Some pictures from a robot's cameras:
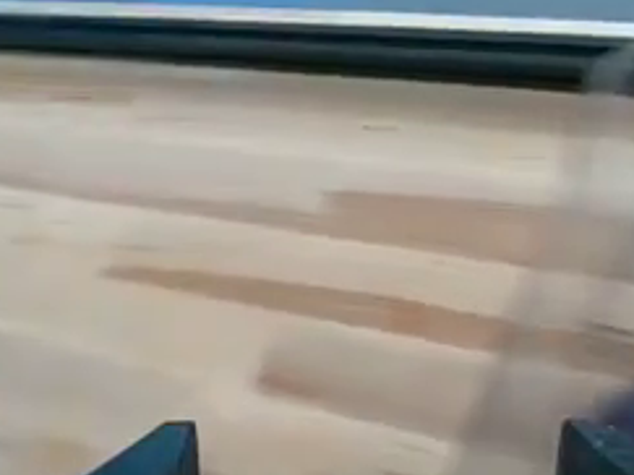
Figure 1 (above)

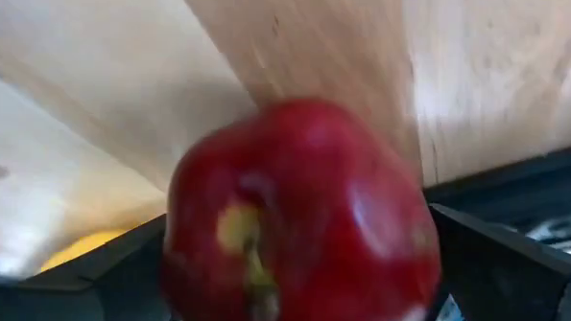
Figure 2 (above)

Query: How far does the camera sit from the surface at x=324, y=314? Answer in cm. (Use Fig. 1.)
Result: 41.7 centimetres
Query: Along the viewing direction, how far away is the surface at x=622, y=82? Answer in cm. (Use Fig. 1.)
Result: 42.0 centimetres
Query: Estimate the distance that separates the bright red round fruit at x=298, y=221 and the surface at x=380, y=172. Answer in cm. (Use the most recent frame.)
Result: 2.3 centimetres
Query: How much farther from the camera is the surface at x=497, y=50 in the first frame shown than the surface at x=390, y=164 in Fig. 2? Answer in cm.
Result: 36.8 centimetres
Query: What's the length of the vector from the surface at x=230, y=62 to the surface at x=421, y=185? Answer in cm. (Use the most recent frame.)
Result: 9.9 centimetres
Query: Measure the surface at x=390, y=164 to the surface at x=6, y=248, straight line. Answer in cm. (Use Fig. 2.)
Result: 18.4 centimetres
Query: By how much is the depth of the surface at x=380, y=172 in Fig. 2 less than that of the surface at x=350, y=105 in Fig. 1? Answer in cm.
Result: 39.7 centimetres
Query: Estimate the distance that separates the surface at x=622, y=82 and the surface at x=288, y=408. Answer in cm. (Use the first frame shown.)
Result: 22.6 centimetres
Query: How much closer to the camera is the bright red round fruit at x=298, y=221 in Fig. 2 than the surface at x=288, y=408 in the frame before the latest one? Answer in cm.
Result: 33.3 centimetres
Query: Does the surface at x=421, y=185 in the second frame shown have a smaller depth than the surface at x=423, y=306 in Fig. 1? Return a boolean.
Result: True
